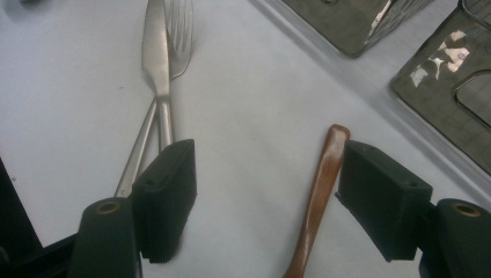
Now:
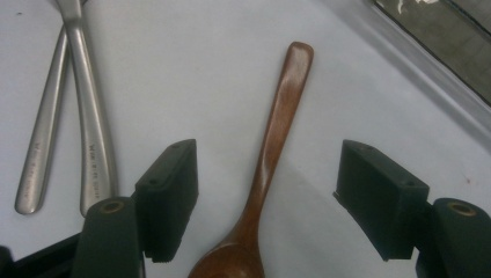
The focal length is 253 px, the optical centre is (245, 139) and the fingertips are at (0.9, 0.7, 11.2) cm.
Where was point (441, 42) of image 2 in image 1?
[458, 133]
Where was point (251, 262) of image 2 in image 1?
out of view
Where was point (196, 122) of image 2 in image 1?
[249, 183]
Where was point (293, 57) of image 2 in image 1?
[333, 137]
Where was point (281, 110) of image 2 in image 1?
[323, 180]
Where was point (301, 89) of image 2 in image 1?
[339, 163]
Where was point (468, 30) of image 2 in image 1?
[479, 126]
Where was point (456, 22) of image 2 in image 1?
[469, 119]
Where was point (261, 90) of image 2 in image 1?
[305, 161]
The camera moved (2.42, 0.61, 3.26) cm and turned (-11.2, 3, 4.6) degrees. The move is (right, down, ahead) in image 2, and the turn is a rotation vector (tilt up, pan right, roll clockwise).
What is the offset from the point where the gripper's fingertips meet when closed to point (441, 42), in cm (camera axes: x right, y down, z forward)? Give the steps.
In image 1: (458, 133)
Lens distortion: small, but the shift is too small to rely on once the turn is undone
Estimated depth ≈ 14.3 cm
Right of the camera ≈ 11.3 cm
Down from the camera ≈ -5.6 cm
Offset = (right, down, depth) − fingertips = (11.3, -5.6, 14.3) − (0.9, 0.7, 11.2) = (10.4, -6.3, 3.1) cm
Between the fingers? no
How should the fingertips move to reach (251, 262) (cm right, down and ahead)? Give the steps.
In image 1: out of view, so can't triangulate
Estimated depth ≈ 12.1 cm
Right of the camera = (x − centre x) × depth / focal length = (251 − 245) × 12.1 / 253 = 0.3 cm
Down from the camera = (y − centre y) × depth / focal length = (262 − 139) × 12.1 / 253 = 5.9 cm
Offset = (right, down, depth) − fingertips = (0.3, 5.9, 12.1) − (0.9, 0.7, 11.2) = (-0.6, 5.2, 0.9) cm
Between the fingers? no
